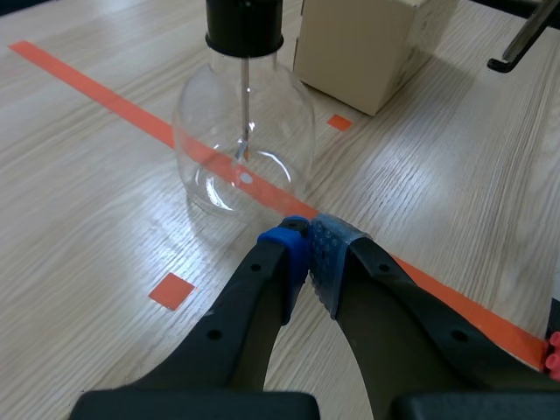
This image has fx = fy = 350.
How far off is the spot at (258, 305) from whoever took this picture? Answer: In this image, the depth of the spot at (258, 305) is roughly 78 mm.
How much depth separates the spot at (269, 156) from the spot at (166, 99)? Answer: The difference in camera distance, the spot at (166, 99) minus the spot at (269, 156), is 112 mm.
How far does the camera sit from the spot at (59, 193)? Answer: The image puts the spot at (59, 193) at a depth of 247 mm.
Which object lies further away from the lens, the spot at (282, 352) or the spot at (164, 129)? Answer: Between the spot at (282, 352) and the spot at (164, 129), the one lying at greater depth is the spot at (164, 129).
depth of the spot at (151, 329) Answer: The spot at (151, 329) appears at a camera distance of 197 mm.
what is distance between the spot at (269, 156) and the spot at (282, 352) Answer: From the spot at (269, 156) to the spot at (282, 352) it is 116 mm.
